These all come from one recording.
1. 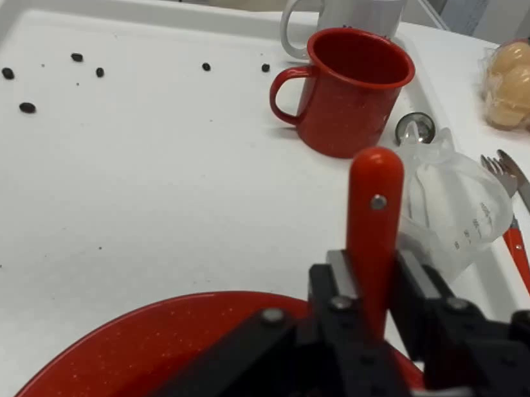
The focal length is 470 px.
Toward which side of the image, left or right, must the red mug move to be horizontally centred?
left

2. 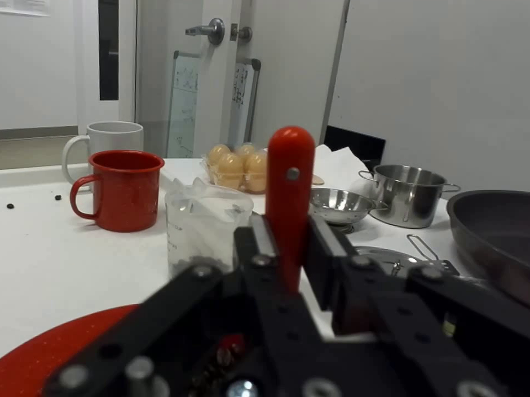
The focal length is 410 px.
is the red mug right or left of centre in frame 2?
left

